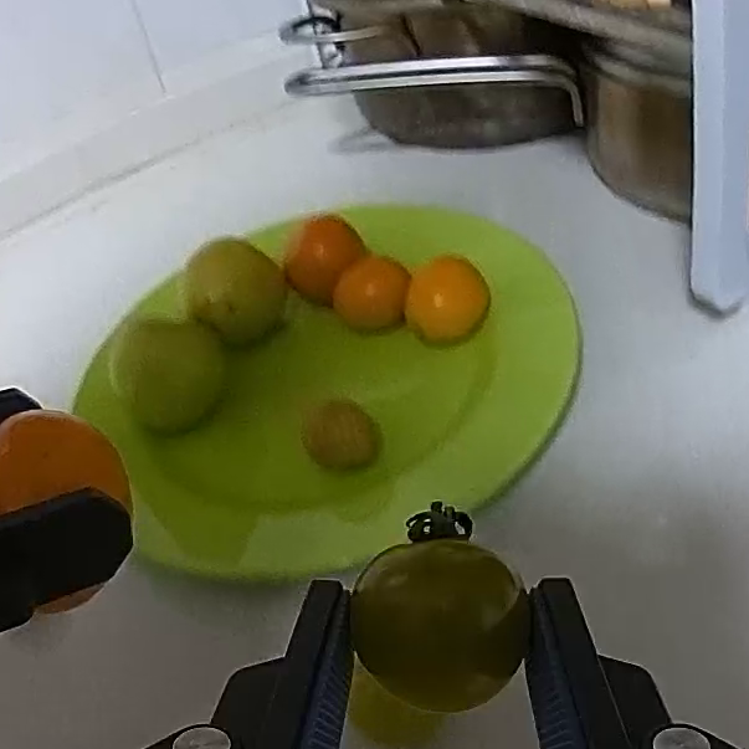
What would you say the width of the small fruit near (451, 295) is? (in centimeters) 3.6
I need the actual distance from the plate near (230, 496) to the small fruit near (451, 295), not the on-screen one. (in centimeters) 11.8
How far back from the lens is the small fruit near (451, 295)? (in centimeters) 30.9
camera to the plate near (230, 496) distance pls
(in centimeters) 27.9
